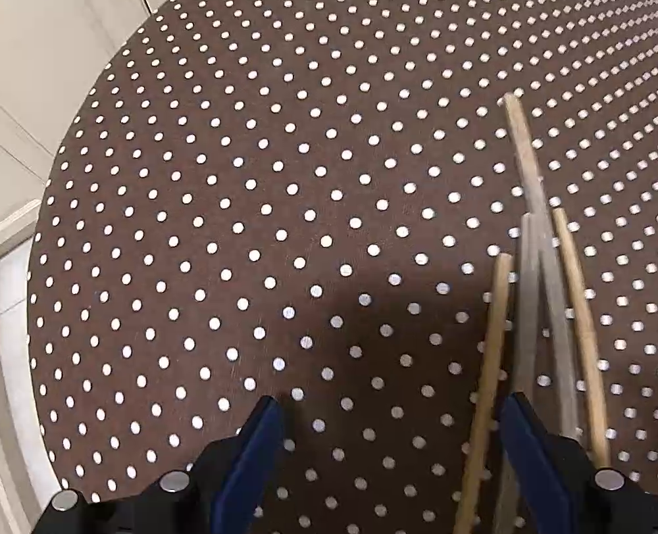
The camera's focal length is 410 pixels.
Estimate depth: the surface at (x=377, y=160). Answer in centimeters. 14.6
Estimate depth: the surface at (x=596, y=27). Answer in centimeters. 16.7
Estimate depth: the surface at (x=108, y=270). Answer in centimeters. 14.2
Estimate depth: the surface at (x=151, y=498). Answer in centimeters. 6.8
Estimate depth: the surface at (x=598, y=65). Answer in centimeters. 15.8
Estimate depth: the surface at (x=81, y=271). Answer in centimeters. 14.3
